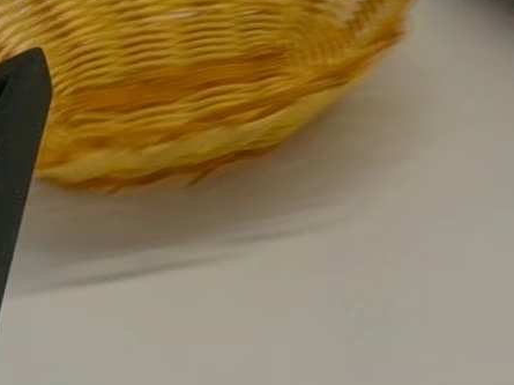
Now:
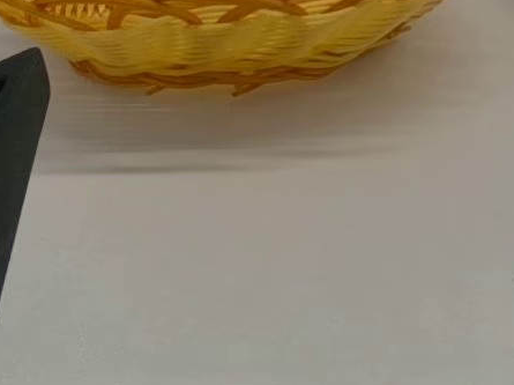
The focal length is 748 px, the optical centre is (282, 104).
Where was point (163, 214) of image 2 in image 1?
[139, 323]
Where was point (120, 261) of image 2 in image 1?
[107, 380]
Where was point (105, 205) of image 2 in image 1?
[84, 321]
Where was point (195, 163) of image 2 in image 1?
[163, 262]
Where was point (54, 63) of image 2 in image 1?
hidden
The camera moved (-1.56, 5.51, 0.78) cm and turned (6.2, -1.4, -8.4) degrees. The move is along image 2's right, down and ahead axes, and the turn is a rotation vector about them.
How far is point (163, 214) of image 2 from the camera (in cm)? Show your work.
Match in image 1: (139, 323)
Lens distortion: small
With the camera's turn undone = (139, 323) rotated by (-6.2, 1.4, 8.4) degrees = (115, 389)
Parallax in y = 389 - 214 = 175 px
Pixels from centre = 389 - 104 = 285 px
Depth = (focal length * move down - pixels from centre * move ahead) / parallax = (748 * 5.51 - 285 * 0.78) / 175 = (4121.48 - 222.3) / 175 = 3899.18 / 175 = 22.3 cm
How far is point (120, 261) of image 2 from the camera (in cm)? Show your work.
Match in image 1: (107, 380)
Lens distortion: small
With the camera's turn undone = (107, 380) rotated by (-6.2, 1.4, 8.4) degrees = (73, 445)
Parallax in y = 445 - 261 = 184 px
Pixels from centre = 445 - 104 = 341 px
Depth = (focal length * move down - pixels from centre * move ahead) / parallax = (748 * 5.51 - 341 * 0.78) / 184 = (4121.48 - 265.98) / 184 = 3855.5 / 184 = 21.0 cm
